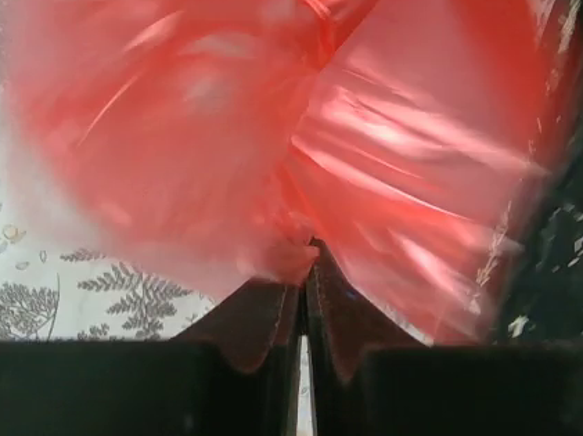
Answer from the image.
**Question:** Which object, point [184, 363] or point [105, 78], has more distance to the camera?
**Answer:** point [105, 78]

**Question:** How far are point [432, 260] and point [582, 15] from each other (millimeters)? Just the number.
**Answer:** 166

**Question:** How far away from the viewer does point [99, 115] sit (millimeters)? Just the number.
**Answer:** 289

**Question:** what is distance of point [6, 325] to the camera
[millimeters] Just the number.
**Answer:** 302

